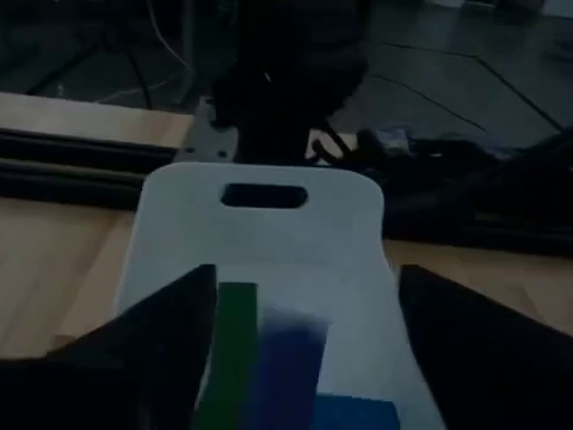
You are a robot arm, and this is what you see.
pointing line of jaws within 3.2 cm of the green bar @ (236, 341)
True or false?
false
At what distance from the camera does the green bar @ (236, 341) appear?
19.5 cm
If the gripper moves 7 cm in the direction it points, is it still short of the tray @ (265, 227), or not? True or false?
true
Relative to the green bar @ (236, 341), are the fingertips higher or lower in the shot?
higher
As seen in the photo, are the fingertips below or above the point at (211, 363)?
above
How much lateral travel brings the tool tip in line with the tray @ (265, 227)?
left by 1.8 cm
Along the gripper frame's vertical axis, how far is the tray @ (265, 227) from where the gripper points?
down by 2.4 cm
